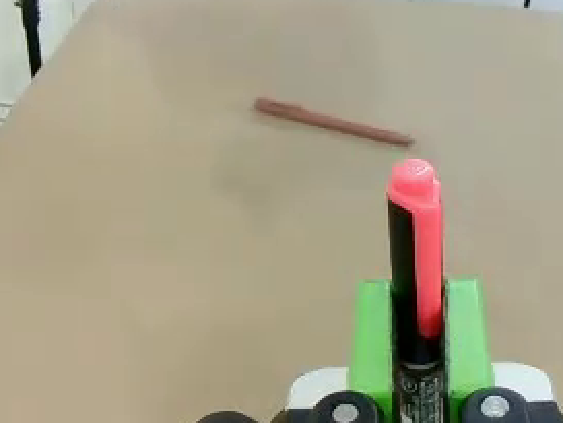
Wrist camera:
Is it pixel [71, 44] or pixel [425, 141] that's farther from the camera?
Pixel [71, 44].
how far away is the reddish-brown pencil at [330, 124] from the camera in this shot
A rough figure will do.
627 millimeters.
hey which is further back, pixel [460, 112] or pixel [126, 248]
Pixel [460, 112].
